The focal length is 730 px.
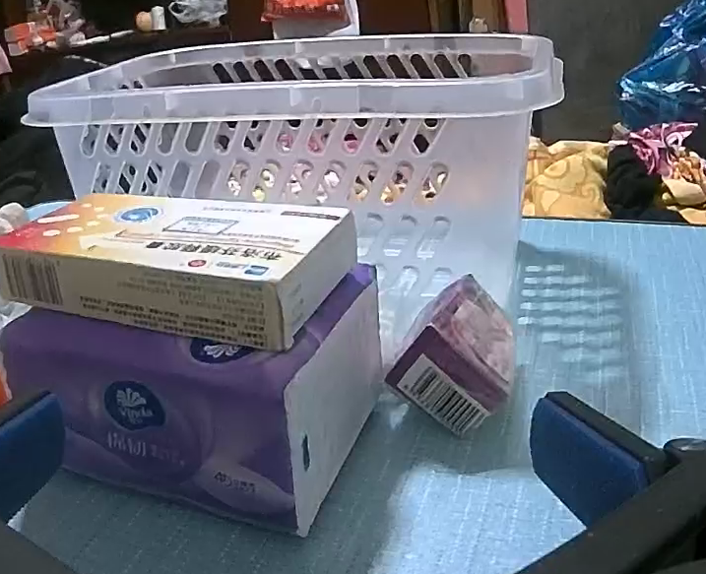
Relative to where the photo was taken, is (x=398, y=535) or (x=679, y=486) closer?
(x=679, y=486)

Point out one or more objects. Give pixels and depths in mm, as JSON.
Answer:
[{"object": "tissue pack", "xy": [198, 413], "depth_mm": 228}, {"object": "table", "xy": [655, 353], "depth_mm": 340}, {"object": "basket", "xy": [308, 148], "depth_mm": 340}, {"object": "box", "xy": [170, 271], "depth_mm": 226}]

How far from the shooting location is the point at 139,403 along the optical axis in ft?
0.775

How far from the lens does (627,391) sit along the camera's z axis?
1.029 ft

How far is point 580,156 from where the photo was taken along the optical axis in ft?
4.158

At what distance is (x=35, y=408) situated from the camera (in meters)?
0.121

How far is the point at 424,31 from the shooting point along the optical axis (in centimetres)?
245.6

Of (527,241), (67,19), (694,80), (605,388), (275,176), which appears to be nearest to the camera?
(605,388)

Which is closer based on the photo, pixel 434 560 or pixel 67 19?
pixel 434 560

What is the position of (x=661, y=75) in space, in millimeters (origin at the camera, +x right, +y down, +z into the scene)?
(716, -471, 1539)

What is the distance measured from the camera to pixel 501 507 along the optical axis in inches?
10.03

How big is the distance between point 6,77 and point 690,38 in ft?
9.202

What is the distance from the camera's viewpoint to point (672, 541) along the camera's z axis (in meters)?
0.073

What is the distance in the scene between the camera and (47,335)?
9.71 inches

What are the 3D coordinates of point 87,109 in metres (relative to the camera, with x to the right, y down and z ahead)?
(-0.136, -0.090, 0.351)

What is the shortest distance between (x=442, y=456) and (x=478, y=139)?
0.457ft

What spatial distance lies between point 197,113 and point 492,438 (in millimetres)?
199

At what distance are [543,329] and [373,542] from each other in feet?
0.551
